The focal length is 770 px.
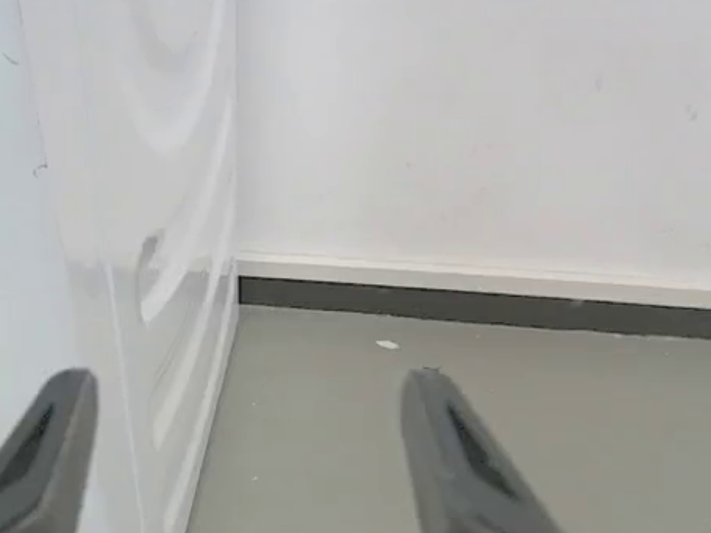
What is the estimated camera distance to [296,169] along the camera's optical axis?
83.8 centimetres

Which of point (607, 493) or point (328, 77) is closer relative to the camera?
point (607, 493)

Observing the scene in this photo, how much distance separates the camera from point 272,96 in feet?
2.614

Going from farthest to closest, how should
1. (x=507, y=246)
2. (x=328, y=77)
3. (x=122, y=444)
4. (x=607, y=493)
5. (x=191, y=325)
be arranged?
(x=507, y=246), (x=328, y=77), (x=607, y=493), (x=191, y=325), (x=122, y=444)

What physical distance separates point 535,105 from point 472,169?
0.276ft

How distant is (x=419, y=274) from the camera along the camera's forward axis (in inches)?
35.04

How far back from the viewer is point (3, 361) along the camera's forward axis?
322 mm

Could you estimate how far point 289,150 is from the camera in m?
0.827

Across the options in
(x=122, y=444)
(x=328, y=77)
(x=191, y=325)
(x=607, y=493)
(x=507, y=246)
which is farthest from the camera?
(x=507, y=246)

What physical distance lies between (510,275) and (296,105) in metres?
0.303

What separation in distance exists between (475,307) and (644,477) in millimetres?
260

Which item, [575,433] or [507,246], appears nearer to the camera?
[575,433]

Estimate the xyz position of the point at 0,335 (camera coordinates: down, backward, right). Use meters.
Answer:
(0.029, -0.314, -0.154)

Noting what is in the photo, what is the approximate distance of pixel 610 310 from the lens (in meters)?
0.908

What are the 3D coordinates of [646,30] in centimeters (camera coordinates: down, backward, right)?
(-21.0, -76.1, 25.6)

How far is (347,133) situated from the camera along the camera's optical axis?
2.679 ft

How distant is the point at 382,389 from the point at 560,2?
402 mm

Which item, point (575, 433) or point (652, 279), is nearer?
point (575, 433)

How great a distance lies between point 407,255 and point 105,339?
0.560 m

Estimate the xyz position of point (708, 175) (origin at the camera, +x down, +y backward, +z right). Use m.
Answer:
(-0.086, -0.830, 0.343)

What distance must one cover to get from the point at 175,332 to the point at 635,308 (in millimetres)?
570

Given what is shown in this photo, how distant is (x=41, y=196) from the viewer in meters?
0.279

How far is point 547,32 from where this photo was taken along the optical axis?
30.01 inches
